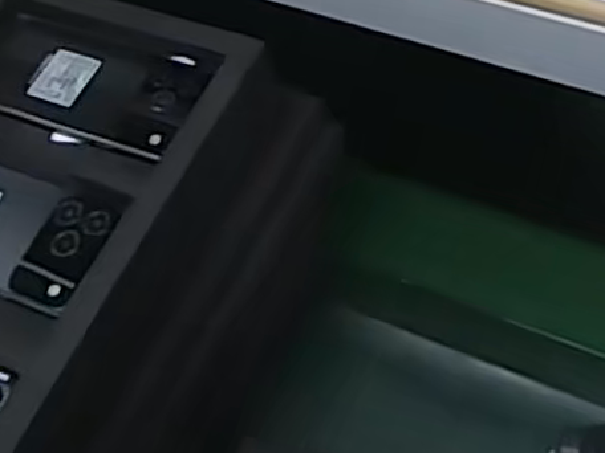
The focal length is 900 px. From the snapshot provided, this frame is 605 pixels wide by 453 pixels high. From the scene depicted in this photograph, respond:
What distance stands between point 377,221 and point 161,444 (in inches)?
13.99

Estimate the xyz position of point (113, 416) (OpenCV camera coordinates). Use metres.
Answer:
(-0.112, 0.113, 0.586)

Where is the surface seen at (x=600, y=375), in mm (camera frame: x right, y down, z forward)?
(289, 143, 862)

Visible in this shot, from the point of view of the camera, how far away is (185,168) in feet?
1.86

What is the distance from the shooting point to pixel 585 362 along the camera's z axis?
870 mm

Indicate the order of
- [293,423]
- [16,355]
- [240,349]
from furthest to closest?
[293,423] > [240,349] > [16,355]

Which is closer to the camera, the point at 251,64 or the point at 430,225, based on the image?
the point at 251,64

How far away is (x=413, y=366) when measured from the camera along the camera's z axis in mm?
805

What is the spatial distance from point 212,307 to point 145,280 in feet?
0.28

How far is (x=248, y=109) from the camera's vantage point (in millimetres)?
603

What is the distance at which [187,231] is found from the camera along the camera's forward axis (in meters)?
0.58

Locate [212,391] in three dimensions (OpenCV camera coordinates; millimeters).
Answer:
(-63, 118, 695)

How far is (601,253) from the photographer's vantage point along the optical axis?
35.90 inches

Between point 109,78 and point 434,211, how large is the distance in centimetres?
40.5

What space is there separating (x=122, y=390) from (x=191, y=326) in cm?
6.3

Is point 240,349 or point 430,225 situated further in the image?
point 430,225

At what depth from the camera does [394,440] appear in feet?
2.66

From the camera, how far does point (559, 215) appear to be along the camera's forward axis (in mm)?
915

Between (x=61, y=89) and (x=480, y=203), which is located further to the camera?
(x=480, y=203)

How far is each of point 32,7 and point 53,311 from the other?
9.91 inches

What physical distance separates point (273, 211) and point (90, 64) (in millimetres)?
166

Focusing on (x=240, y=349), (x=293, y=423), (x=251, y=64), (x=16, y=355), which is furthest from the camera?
(x=293, y=423)

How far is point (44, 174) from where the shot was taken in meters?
0.60
